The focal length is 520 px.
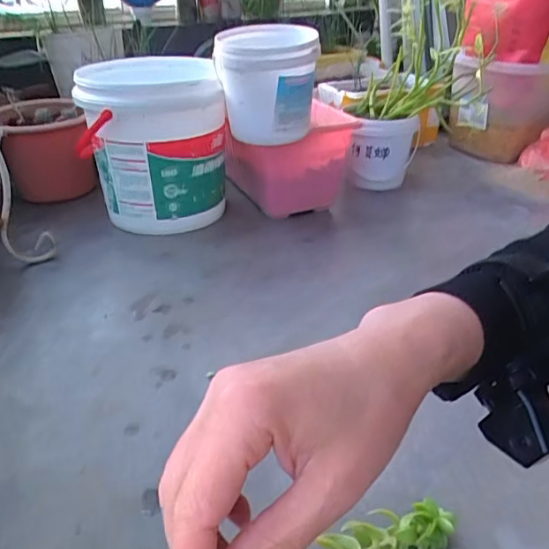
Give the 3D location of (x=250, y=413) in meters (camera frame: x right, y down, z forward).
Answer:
(-0.009, 0.049, 0.186)

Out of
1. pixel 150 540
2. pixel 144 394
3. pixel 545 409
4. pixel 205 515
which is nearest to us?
pixel 205 515

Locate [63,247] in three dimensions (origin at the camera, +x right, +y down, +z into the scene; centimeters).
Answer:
(-34.6, -4.4, 85.9)

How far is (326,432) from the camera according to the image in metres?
0.19

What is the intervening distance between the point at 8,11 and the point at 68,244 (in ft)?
1.55

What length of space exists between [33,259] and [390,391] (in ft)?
2.51

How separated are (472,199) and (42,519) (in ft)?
3.04

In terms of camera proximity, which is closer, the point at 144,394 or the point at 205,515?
the point at 205,515

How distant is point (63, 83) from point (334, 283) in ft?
2.40

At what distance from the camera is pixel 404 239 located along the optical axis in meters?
0.90

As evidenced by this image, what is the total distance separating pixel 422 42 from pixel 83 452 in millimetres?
1087

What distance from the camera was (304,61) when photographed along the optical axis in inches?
31.75

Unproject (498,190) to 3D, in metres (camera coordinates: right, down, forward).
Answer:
(0.462, -0.174, 1.080)

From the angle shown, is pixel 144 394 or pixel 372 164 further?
pixel 372 164

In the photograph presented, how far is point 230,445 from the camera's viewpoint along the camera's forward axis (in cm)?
18.3

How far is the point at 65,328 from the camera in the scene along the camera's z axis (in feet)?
2.33

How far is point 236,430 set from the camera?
184mm

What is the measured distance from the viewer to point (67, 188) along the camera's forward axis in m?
0.98

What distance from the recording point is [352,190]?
109.4 cm

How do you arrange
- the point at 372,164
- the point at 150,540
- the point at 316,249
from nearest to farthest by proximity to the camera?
the point at 150,540, the point at 316,249, the point at 372,164

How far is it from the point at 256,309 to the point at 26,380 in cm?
30.8

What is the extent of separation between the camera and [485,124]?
1.22m
